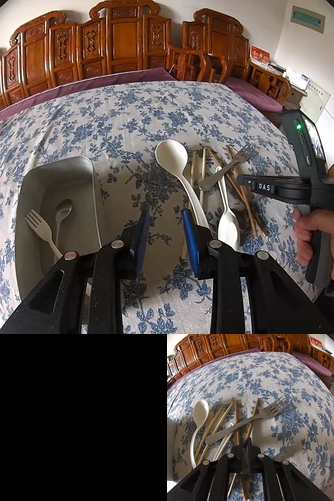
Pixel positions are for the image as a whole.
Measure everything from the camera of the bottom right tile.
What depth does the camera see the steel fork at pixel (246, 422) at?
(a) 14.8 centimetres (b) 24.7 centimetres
(a) 14.8 centimetres
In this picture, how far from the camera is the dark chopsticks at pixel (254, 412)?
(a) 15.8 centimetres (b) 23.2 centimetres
(a) 15.8 centimetres
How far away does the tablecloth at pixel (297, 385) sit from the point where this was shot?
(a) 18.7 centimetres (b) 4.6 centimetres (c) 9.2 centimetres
(a) 18.7 centimetres
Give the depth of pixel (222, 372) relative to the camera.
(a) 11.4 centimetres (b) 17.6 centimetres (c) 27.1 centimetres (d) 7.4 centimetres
(c) 27.1 centimetres
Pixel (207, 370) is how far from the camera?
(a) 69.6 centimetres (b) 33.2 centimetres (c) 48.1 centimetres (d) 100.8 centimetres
(b) 33.2 centimetres
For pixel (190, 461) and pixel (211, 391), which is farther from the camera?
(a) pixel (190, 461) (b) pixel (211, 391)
(b) pixel (211, 391)
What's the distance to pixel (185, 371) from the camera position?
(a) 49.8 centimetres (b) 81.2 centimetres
(b) 81.2 centimetres
